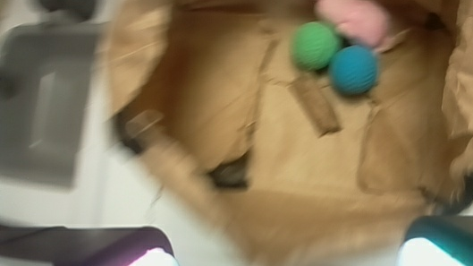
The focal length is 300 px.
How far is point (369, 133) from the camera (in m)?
0.259
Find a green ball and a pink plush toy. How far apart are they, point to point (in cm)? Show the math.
Green ball: pixel (316, 43), depth: about 23.9 cm
Pink plush toy: pixel (358, 19), depth: about 23.5 cm
Gap across the image: about 3.9 cm
Depth gap = 23.9 - 23.5 = 0.4 cm
Straight-line distance = sqrt(gap across the image^2 + depth gap^2) = sqrt(3.9^2 + 0.4^2) = 3.9 cm
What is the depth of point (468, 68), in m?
0.163
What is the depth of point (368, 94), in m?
0.260
